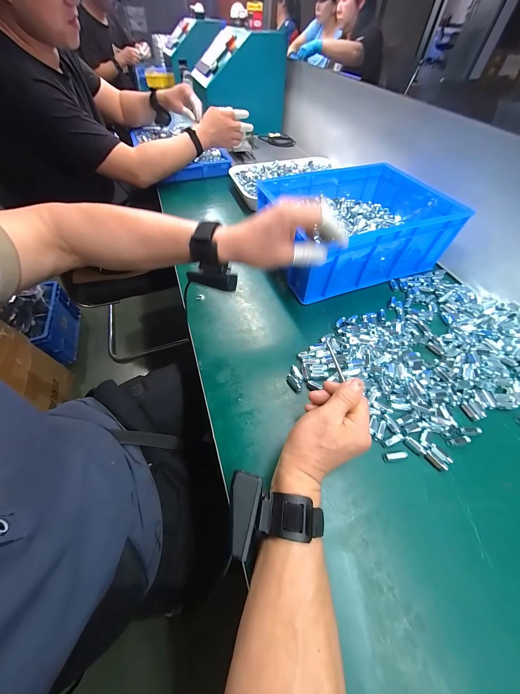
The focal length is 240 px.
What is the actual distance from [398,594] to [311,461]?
0.155 meters

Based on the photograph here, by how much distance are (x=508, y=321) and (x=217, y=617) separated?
1067 mm

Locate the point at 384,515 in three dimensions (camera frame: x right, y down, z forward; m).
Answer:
(0.145, 0.196, 0.279)

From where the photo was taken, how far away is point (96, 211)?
291 mm

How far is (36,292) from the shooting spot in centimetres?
112.9

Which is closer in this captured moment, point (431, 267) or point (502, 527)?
point (502, 527)

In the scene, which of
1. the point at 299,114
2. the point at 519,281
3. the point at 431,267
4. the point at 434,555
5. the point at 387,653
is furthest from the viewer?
the point at 299,114

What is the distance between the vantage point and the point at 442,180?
0.560 m

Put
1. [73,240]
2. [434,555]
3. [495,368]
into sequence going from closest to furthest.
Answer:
[434,555]
[73,240]
[495,368]

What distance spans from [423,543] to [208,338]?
38.8 centimetres

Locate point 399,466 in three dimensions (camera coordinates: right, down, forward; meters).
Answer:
(0.178, 0.153, 0.307)

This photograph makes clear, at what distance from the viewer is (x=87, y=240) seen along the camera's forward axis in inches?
11.80

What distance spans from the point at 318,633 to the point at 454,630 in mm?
153

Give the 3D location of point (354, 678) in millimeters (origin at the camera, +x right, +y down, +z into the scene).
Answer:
(83, 292, 211)

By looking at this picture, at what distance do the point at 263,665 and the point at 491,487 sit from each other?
315 mm

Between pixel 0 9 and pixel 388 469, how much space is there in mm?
1156

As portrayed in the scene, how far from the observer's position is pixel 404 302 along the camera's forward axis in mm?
467

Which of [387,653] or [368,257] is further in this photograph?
[368,257]

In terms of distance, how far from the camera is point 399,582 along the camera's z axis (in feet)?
0.803

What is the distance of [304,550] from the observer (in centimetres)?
21.0

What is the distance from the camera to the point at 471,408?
0.346 metres

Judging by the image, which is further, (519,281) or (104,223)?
(519,281)

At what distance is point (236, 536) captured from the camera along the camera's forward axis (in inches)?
9.09
